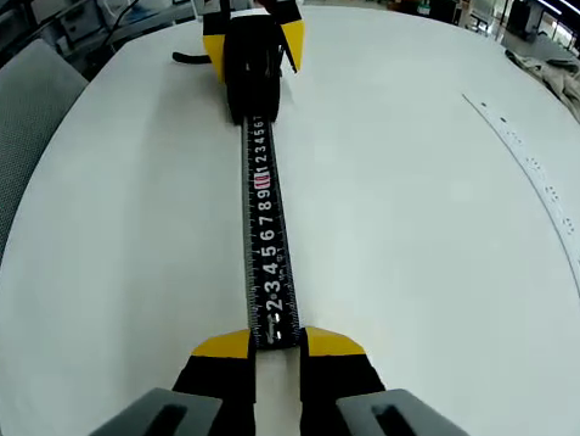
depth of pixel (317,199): 0.172 m.
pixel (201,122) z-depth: 0.219 m.
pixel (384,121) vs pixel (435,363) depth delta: 0.103 m.
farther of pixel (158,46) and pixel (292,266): Pixel (158,46).
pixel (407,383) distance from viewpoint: 0.110 m.
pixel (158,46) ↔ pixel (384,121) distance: 0.435 m.
